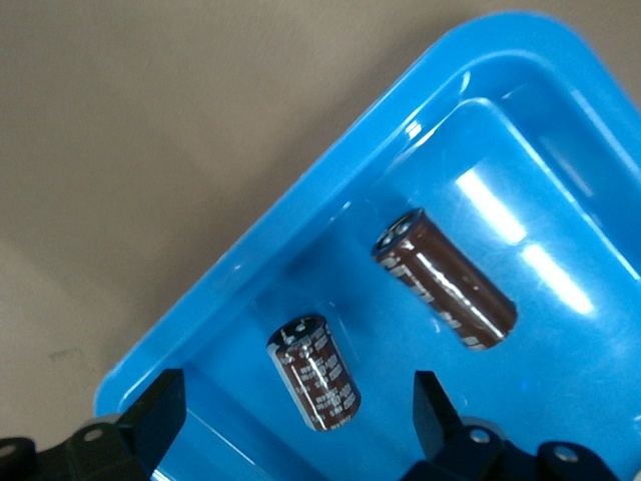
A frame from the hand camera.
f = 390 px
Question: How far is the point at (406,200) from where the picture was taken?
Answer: 0.173 m

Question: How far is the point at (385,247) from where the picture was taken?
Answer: 0.160 m

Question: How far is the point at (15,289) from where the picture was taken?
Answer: 0.203 m

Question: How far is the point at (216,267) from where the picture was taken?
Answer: 0.157 m

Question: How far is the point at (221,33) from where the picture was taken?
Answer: 0.162 m

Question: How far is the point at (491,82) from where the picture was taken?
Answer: 0.146 m

